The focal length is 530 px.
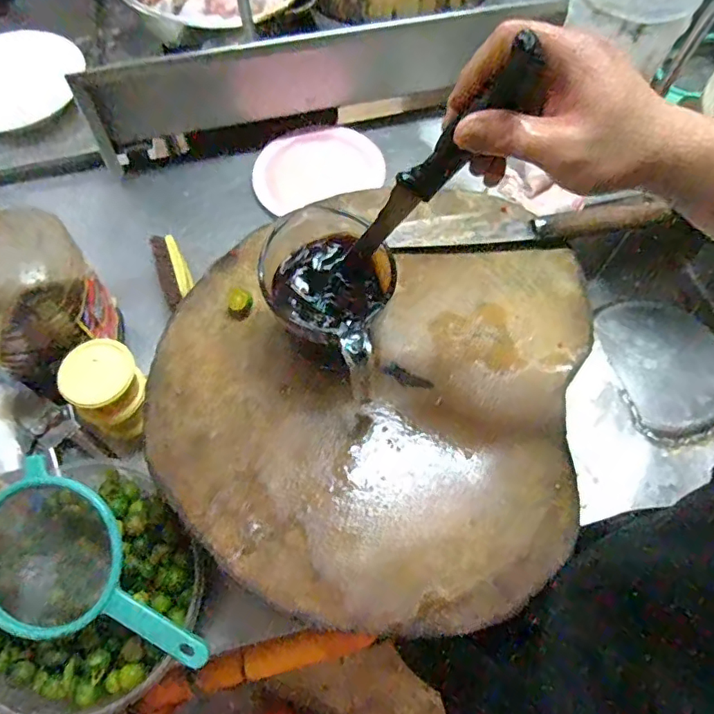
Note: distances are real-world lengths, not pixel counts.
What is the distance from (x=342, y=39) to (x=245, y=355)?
57.3cm

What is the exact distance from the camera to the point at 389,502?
0.463m

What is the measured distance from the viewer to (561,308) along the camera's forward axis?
0.545 m

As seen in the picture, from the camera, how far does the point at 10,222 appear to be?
21.41 inches

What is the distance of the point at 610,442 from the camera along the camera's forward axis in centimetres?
70.2

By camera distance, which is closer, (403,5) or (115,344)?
(115,344)

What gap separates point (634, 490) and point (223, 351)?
525 millimetres

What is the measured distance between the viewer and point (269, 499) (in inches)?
18.13

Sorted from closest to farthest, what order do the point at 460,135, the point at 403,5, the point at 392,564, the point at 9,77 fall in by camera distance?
1. the point at 460,135
2. the point at 392,564
3. the point at 9,77
4. the point at 403,5

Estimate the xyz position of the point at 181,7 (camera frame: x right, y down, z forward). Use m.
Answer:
(-0.306, -0.606, 0.931)

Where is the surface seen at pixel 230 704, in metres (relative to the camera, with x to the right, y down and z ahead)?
(-0.241, 0.663, 0.974)

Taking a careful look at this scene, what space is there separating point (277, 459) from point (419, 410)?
14.0cm

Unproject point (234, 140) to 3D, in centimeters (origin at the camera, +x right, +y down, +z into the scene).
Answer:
(-21.6, -37.7, 93.2)

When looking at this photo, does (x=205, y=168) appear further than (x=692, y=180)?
Yes

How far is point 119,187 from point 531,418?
2.545 feet

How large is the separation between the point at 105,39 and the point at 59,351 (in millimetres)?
747

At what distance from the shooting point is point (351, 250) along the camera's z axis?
1.551 feet

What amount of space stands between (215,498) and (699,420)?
79.5 cm

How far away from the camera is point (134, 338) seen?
0.792 metres

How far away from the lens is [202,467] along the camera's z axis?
18.75 inches

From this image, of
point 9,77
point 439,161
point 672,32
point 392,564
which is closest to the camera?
point 439,161

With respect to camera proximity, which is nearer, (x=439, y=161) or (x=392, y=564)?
(x=439, y=161)

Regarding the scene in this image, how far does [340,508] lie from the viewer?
0.458 meters
